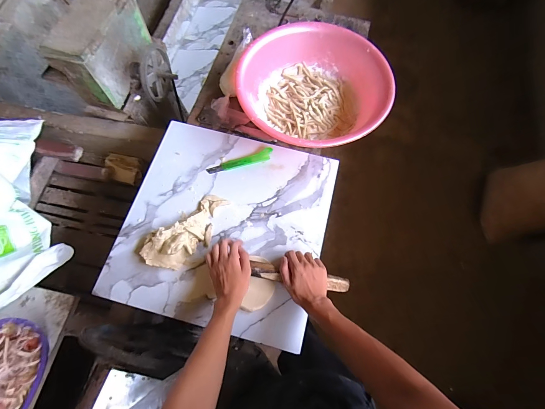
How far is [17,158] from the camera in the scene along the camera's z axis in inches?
33.84

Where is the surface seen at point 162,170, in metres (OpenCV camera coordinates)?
(-0.298, -0.091, 0.726)

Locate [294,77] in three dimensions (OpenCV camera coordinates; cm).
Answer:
(6.9, -40.5, 85.5)

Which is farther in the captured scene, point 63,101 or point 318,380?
point 63,101

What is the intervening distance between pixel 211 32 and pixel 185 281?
213.7cm

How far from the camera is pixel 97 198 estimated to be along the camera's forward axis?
1.148m

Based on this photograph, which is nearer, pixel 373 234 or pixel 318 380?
pixel 318 380

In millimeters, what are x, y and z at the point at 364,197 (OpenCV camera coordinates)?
(587, -46, 1716)

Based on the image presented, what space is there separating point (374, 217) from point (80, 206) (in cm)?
157.1

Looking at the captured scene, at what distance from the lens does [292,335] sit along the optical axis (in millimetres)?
602

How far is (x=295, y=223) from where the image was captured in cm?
68.4

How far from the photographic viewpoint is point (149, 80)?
100.4 cm

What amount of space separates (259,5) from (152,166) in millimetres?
716

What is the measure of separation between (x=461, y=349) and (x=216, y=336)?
1870 millimetres

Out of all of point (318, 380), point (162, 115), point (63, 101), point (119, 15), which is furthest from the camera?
point (63, 101)

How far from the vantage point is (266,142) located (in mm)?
759

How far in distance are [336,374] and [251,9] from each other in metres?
1.140

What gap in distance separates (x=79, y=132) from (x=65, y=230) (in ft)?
1.260

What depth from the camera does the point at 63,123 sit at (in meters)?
1.038

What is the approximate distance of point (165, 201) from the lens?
0.702m

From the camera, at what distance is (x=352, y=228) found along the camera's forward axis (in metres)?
1.660

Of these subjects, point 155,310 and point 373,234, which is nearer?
point 155,310

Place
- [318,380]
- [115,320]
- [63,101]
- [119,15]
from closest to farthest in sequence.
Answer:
[318,380] < [115,320] < [119,15] < [63,101]
